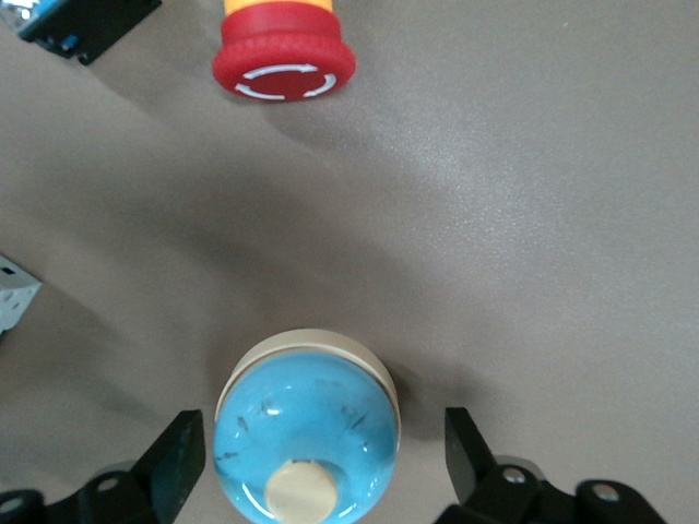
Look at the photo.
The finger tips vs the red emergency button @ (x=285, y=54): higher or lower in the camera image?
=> Lower.
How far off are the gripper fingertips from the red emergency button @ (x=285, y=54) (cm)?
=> Approximately 12.7cm.
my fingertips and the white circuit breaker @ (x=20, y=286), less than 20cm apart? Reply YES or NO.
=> YES.
